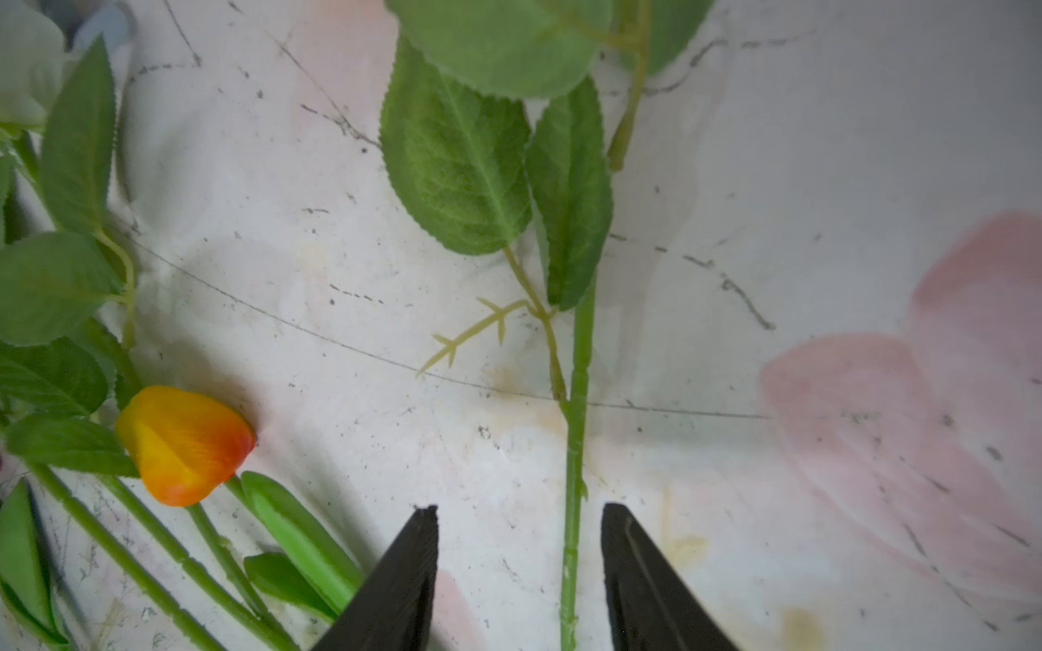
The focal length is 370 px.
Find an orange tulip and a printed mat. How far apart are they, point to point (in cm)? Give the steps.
Orange tulip: pixel (183, 442), depth: about 13.3 cm
Printed mat: pixel (734, 168), depth: about 9.1 cm
Offset across the image: about 19.2 cm
Depth offset = 13.3 - 9.1 = 4.2 cm
Distance = sqrt(offset across the image^2 + depth offset^2) = sqrt(19.2^2 + 4.2^2) = 19.7 cm
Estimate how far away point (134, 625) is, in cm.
22.8
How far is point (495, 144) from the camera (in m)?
0.092
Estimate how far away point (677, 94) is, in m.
0.091
